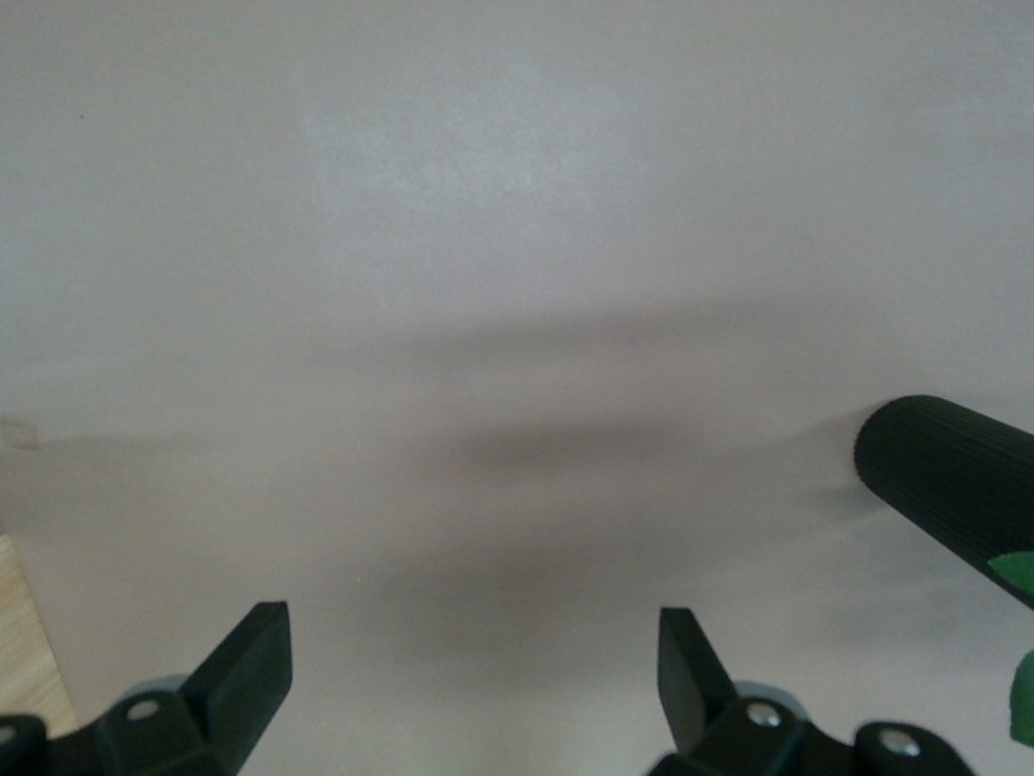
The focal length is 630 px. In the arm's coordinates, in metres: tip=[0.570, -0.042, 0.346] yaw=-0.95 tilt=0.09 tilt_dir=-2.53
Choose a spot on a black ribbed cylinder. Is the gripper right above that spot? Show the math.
Black ribbed cylinder: pixel (945, 464)
Spot straight below the gripper: (503, 379)
Offset right in the picture: about 0.299 m
Offset up in the picture: about -0.046 m
Picture right, in the arm's axes = (cos(yaw), sin(yaw)) = (cos(-0.95), sin(-0.95)) = (0.582, -0.813)
Picture up, in the arm's axes = (-sin(yaw), cos(yaw)) = (0.813, 0.582)
Move = offset right * picture right + offset up * picture up = 0.299 * (0.582, -0.813) + (-0.046) * (0.813, 0.582) = (0.137, -0.270) m
New position = tip + move = (0.570, -0.042) + (0.137, -0.270) = (0.707, -0.312) m
Distance to move = sqrt(0.137^2 + (-0.270)^2) = 0.303 m
Lined up (within 0.02 m)? 0.303 >= 0.02, so no
